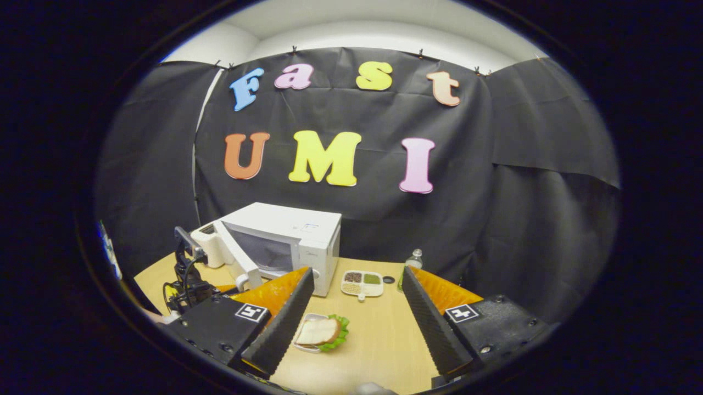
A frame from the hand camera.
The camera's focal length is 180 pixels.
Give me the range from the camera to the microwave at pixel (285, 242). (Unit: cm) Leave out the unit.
47.7
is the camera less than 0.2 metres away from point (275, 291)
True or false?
true
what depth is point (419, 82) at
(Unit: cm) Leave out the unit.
70.8
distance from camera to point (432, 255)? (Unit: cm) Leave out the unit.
86.9
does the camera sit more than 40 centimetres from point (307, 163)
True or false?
true
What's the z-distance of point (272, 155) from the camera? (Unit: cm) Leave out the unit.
84.4
